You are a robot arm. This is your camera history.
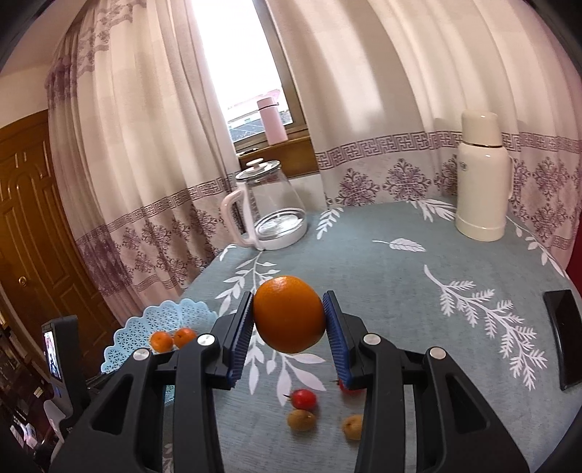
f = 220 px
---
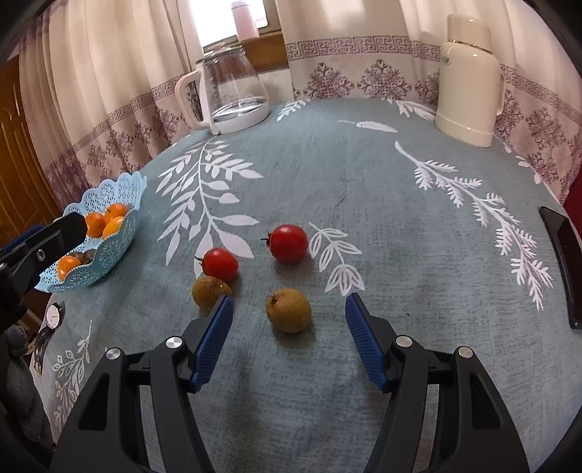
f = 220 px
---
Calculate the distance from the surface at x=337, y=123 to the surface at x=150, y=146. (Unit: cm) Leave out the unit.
69.1

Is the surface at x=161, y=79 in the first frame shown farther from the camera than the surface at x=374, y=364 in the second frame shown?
Yes.

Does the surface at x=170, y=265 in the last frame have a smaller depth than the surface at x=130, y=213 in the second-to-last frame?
Yes.

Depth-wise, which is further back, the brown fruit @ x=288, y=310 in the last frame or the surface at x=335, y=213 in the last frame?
surface at x=335, y=213 in the last frame

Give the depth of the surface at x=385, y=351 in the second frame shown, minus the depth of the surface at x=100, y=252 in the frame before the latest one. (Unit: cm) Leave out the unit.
-100.7

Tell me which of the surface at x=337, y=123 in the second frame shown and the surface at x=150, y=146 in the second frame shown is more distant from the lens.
surface at x=150, y=146 in the second frame shown

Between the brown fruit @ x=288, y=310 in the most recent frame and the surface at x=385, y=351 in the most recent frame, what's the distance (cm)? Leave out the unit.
6.4

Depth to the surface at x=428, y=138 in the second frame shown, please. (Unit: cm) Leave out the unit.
27.8

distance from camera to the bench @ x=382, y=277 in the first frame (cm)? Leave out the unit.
34.2

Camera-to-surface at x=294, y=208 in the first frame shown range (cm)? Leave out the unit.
55.7

